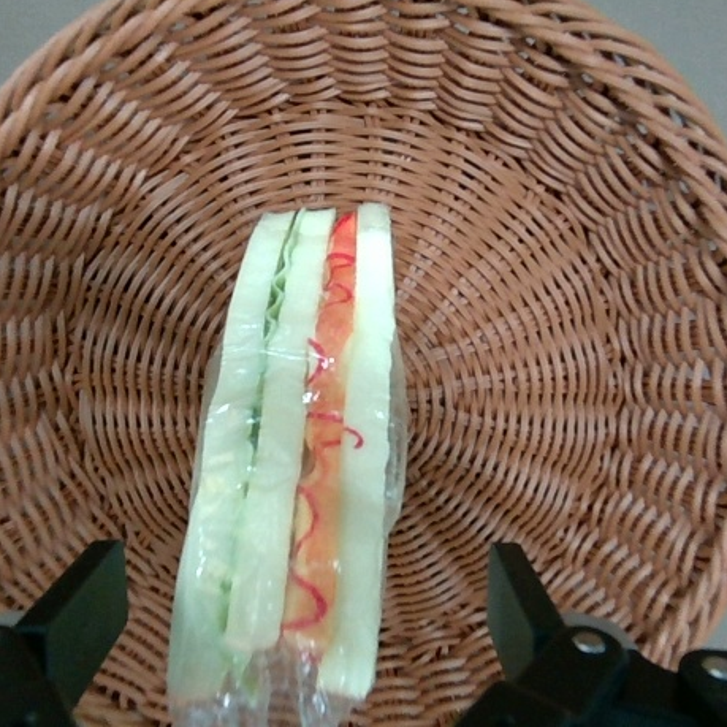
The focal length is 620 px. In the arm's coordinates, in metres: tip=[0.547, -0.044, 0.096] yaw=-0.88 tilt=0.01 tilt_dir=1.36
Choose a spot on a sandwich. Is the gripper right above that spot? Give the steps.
Sandwich: pixel (298, 474)
Where the gripper would land: (311, 551)
Error right in the picture ≈ -0.002 m
Error up in the picture ≈ 0.023 m
Picture right, in the arm's axes = (cos(yaw), sin(yaw)) = (cos(-0.88), sin(-0.88)) = (0.637, -0.771)
Picture up, in the arm's axes = (-sin(yaw), cos(yaw)) = (0.771, 0.637)
Move = error right × picture right + error up × picture up = -0.002 × (0.637, -0.771) + 0.023 × (0.771, 0.637) = (0.016, 0.016) m
New position = tip + move = (0.547, -0.044) + (0.016, 0.016) = (0.563, -0.028) m
Length of the move = √(0.016² + 0.016²) = 0.023 m
Lined up (within 0.02 m)? 0.023 ≥ 0.02, so no
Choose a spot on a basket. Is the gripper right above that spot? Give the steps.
Basket: pixel (607, 284)
Where the gripper would land: (311, 551)
Error right in the picture ≈ 0.108 m
Error up in the picture ≈ 0.066 m
Picture right, in the arm's axes = (cos(yaw), sin(yaw)) = (cos(-0.88), sin(-0.88)) = (0.637, -0.771)
Picture up, in the arm's axes = (-sin(yaw), cos(yaw)) = (0.771, 0.637)
Move = error right × picture right + error up × picture up = 0.108 × (0.637, -0.771) + 0.066 × (0.771, 0.637) = (0.120, -0.041) m
New position = tip + move = (0.547, -0.044) + (0.120, -0.041) = (0.667, -0.085) m
Length of the move = √(0.120² + (-0.041)²) = 0.127 m
Lined up (within 0.02 m)? 0.127 ≥ 0.02, so no
